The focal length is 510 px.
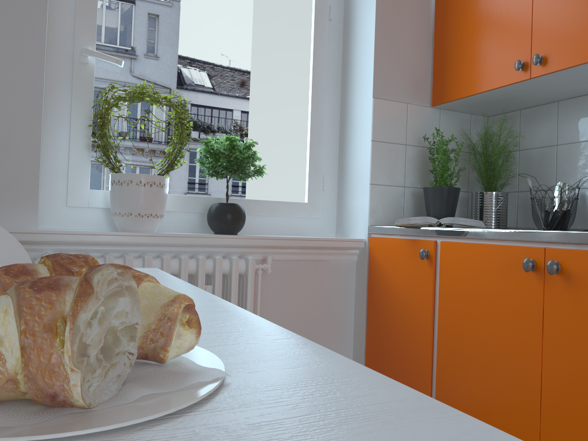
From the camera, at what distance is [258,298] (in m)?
1.98

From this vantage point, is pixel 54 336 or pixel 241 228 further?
pixel 241 228

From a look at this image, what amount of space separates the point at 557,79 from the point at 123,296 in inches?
79.0

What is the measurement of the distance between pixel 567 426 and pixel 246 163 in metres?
1.39

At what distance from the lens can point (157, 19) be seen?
206cm

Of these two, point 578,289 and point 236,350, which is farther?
point 578,289

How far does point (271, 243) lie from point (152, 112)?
714mm

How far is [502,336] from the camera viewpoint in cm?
152

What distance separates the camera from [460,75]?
2.15 metres

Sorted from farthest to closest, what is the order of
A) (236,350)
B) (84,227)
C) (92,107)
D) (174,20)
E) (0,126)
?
(174,20)
(84,227)
(92,107)
(0,126)
(236,350)

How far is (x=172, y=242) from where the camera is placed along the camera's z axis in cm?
186

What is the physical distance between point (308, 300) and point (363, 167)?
0.62 meters

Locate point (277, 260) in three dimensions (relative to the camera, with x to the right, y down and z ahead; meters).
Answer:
(0.00, 0.19, 2.09)

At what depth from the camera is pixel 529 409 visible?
4.68 feet

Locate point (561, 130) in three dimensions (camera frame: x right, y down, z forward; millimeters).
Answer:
(1173, -351, 2108)

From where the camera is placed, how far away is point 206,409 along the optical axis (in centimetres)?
22

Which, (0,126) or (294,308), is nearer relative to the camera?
(0,126)

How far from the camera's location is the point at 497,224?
7.15ft

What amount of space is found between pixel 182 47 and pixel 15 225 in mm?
959

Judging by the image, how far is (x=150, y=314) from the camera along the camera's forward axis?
26 centimetres

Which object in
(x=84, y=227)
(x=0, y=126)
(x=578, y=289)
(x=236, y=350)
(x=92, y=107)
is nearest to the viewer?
(x=236, y=350)

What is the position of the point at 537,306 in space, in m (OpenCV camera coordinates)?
(0.72, 0.25, 1.42)

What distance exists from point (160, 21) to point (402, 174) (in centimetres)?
121
